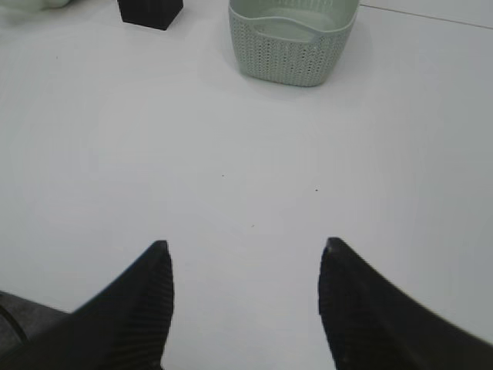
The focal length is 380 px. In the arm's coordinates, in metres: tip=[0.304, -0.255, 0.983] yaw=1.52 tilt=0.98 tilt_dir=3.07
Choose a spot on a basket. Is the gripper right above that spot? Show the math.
Basket: pixel (293, 42)
Spot straight below the gripper: (228, 344)
Offset right in the image ≈ 0.068 m
Offset up in the image ≈ 0.308 m
Image right, in the arm's axes = (cos(yaw), sin(yaw)) = (cos(1.52), sin(1.52)) = (0.051, 0.999)
Image up, in the arm's axes = (-sin(yaw), cos(yaw)) = (-0.999, 0.051)
Move = offset right × image right + offset up × image up = 0.068 × (0.051, 0.999) + 0.308 × (-0.999, 0.051) = (-0.304, 0.084) m
Target = tip + move = (0.304, -0.255) + (-0.304, 0.084) = (0.000, -0.171) m
Distance to move = √((-0.304)² + 0.084²) = 0.315 m
Lined up (within 0.02 m)? 0.315 ≥ 0.02, so no
